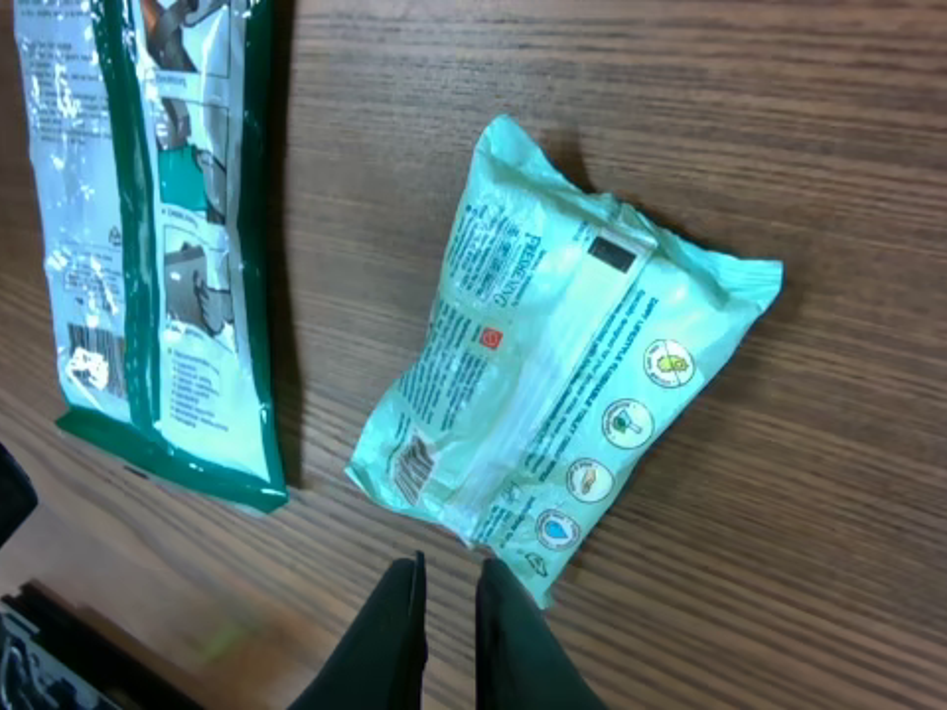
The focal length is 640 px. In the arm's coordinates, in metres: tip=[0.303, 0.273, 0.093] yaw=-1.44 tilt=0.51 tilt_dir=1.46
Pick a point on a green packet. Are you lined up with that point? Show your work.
Green packet: pixel (594, 316)
Going straight down, the gripper lands at: (603, 406)
Offset right in the image ~ -0.004 m
Offset up in the image ~ 0.024 m
Image right, in the arm's axes = (cos(yaw), sin(yaw)) = (cos(-1.44), sin(-1.44)) = (0.130, -0.991)
Image up, in the arm's axes = (-sin(yaw), cos(yaw)) = (0.991, 0.130)
Move = offset right * image right + offset up * image up = -0.004 * (0.130, -0.991) + 0.024 * (0.991, 0.130) = (0.023, 0.007) m
New position = tip + move = (0.303, 0.273) + (0.023, 0.007) = (0.326, 0.280) m
Distance to move = sqrt(0.023**2 + 0.007**2) = 0.024 m
Lined up (within 0.02 m)? 0.024 >= 0.02, so no
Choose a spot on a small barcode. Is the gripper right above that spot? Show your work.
Small barcode: pixel (413, 460)
Going straight down, the gripper lands at: (603, 406)
Offset right in the image ~ -0.058 m
Offset up in the image ~ -0.031 m
Image right, in the arm's axes = (cos(yaw), sin(yaw)) = (cos(-1.44), sin(-1.44)) = (0.130, -0.991)
Image up, in the arm's axes = (-sin(yaw), cos(yaw)) = (0.991, 0.130)
Move = offset right * image right + offset up * image up = -0.058 * (0.130, -0.991) + (-0.031) * (0.991, 0.130) = (-0.038, 0.053) m
New position = tip + move = (0.303, 0.273) + (-0.038, 0.053) = (0.265, 0.326) m
Distance to move = sqrt((-0.038)**2 + 0.053**2) = 0.065 m
Lined up (within 0.02 m)? 0.065 >= 0.02, so no
